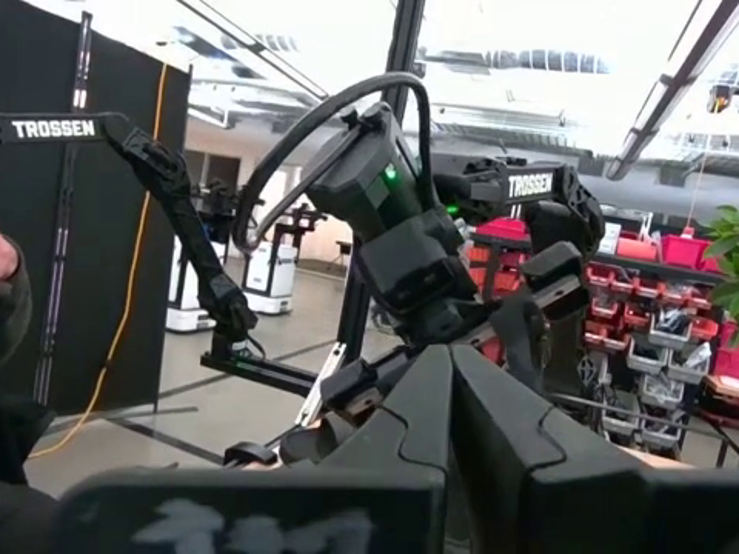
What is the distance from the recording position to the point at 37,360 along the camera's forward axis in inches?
79.79

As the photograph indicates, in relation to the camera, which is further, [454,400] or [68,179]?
[68,179]

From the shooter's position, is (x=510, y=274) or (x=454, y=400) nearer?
(x=454, y=400)

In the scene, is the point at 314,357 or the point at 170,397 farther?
the point at 314,357

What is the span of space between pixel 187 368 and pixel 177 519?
10.923ft

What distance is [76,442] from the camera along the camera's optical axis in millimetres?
2060

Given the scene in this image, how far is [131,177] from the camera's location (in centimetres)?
218.9

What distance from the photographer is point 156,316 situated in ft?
7.991

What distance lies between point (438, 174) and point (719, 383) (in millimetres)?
2037

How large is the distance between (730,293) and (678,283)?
166.1 centimetres

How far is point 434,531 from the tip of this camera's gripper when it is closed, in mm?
74

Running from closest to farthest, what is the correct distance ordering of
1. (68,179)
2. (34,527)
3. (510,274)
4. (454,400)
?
(454,400) → (34,527) → (68,179) → (510,274)

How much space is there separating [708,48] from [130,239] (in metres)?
2.735

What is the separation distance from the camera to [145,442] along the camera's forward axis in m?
2.152

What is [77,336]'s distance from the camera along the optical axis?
2.133 m

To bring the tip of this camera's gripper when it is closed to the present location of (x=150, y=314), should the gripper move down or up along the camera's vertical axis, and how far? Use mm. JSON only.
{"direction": "down", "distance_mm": 159}

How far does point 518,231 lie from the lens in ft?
8.251

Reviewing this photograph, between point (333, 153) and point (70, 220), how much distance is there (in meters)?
2.065

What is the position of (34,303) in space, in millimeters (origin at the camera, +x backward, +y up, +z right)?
(-1976, -104, -1288)

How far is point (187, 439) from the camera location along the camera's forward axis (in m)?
2.227

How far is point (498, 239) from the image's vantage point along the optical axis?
2.516m

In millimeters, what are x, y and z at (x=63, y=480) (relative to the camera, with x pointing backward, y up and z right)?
(-1796, -719, -1074)

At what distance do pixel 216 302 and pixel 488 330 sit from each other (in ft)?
2.102

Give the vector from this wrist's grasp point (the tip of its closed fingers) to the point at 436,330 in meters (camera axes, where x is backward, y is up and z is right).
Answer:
(-0.207, -0.015, 0.026)

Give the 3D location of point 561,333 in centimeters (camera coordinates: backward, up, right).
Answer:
(-77.4, -8.9, 30.5)

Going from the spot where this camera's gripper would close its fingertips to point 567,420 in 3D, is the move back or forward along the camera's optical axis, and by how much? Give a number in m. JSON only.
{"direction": "back", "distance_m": 0.041}

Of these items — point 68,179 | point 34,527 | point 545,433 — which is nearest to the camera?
point 545,433
